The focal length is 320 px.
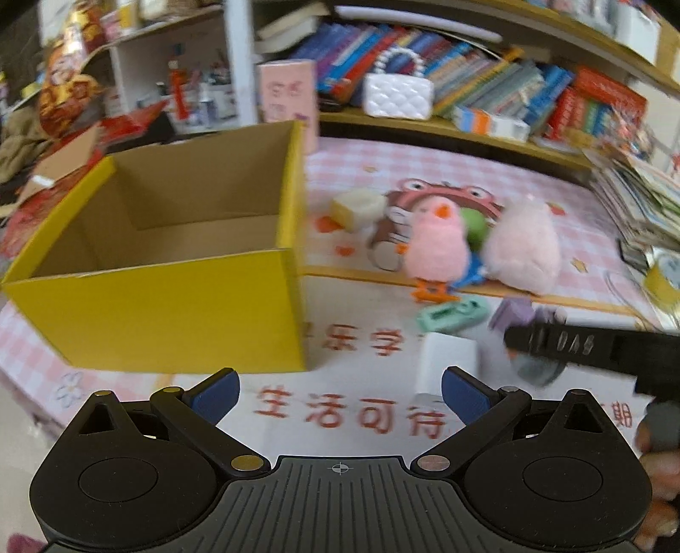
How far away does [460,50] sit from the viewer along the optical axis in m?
0.43

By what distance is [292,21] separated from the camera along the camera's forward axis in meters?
0.42

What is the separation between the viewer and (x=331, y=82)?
1.761 ft

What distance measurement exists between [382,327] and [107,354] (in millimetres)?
227

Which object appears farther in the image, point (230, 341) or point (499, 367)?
point (499, 367)

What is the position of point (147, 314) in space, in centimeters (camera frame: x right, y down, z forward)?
(-11.7, 1.3, 16.5)

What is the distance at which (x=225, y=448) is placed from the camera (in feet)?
0.21

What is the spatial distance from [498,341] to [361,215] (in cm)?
18.6

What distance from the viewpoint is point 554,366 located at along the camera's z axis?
0.552 feet

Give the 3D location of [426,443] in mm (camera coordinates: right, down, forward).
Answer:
(57, 101, 190)

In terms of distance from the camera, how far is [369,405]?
21.0 cm

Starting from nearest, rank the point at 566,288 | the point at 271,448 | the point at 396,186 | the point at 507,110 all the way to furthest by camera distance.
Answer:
1. the point at 271,448
2. the point at 566,288
3. the point at 396,186
4. the point at 507,110

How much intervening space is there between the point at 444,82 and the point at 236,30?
1.327ft

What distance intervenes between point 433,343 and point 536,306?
0.14m

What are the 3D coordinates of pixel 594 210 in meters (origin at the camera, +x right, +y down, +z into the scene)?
(0.448, -0.145, 0.419)

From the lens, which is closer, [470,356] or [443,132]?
[470,356]

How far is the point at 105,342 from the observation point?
0.18m

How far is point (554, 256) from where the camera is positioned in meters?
0.23

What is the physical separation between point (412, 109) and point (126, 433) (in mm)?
603

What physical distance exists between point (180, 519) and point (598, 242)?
0.53 meters

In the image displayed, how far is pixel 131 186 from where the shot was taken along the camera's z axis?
302 millimetres

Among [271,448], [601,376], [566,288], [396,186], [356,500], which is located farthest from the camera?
[396,186]

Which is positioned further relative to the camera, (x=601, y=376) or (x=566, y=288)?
(x=566, y=288)
